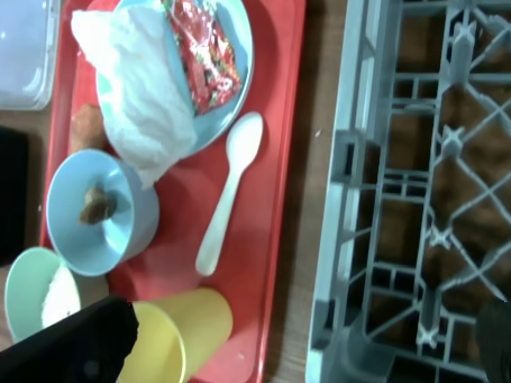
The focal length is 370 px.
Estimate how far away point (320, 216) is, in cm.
30.8
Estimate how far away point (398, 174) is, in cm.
27.9
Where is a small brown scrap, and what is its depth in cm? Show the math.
Pixel: (94, 204)
Endpoints: (94, 223), (103, 190)
Size in the image = √((103 - 94)² + (223 - 190)²) = 34 px
Physical size ≈ 3.5 cm
Distance = focal length · physical size / size in the image = 370 · 3.5 / 34 = 38.1 cm
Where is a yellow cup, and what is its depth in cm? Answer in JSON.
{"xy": [189, 327], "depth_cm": 27.6}
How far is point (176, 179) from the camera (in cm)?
36.1
